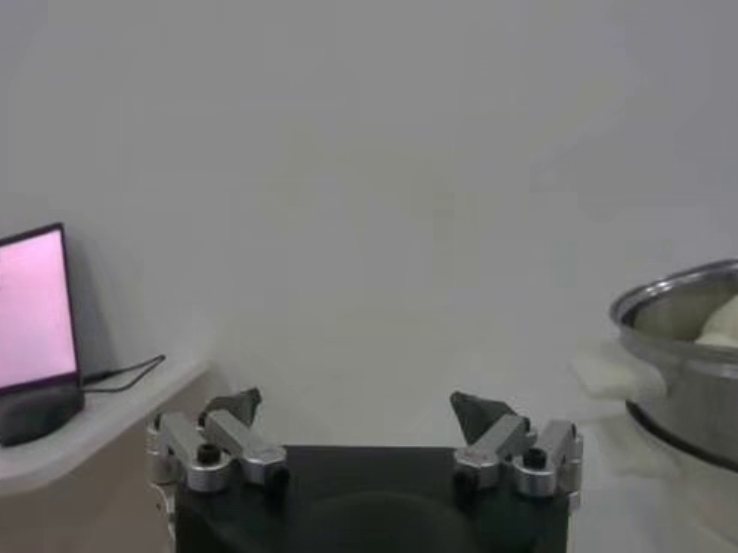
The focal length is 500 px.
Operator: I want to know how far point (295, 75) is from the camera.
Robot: 676 mm
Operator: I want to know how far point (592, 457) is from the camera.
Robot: 603 mm
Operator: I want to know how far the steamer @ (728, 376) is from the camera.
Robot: 284 mm
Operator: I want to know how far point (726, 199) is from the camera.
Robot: 637 mm
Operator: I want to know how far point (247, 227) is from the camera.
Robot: 707 mm
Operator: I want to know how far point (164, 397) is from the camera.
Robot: 594 mm
